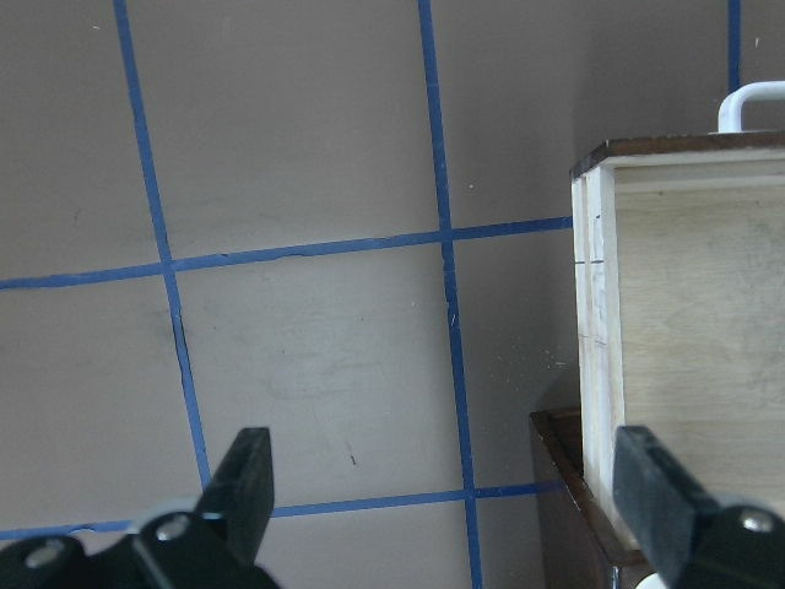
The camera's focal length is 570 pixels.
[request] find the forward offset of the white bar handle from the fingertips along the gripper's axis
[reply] About 8.0 in
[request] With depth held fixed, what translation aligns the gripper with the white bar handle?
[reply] 7.6 in to the right, 4.6 in up
